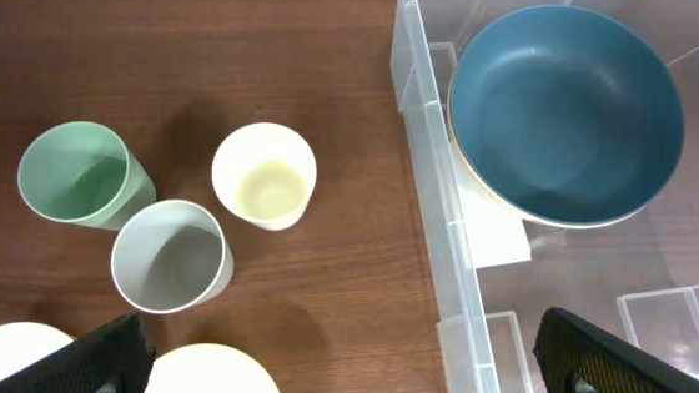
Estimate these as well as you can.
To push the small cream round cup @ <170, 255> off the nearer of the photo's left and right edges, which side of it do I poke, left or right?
right
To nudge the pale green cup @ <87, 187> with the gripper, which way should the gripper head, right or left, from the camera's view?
left
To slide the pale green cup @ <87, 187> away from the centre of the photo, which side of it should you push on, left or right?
right
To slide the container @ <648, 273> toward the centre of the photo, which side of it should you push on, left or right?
right
